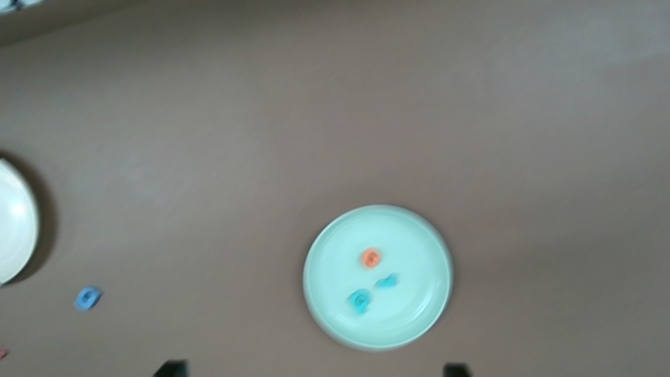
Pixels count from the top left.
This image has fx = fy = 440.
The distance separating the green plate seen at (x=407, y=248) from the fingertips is 45 cm.
